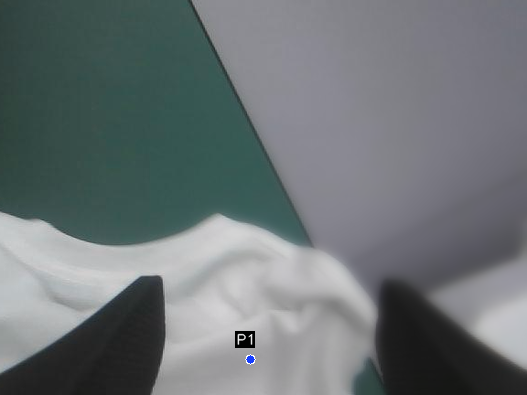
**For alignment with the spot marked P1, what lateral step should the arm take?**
left 1.2cm

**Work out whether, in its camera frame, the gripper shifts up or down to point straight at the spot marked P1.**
down

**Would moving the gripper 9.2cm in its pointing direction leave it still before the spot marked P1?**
yes

